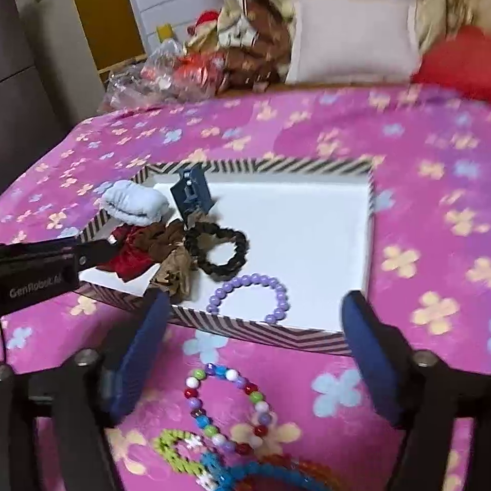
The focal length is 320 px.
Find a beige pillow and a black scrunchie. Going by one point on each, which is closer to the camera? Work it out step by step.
Beige pillow: at (347, 37), depth ≈ 79.9 cm
Black scrunchie: at (221, 272), depth ≈ 29.0 cm
Compare the depths: 29.0 < 79.9
Closer: black scrunchie
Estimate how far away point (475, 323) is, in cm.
19.5
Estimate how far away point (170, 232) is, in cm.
32.9
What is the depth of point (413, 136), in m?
0.445
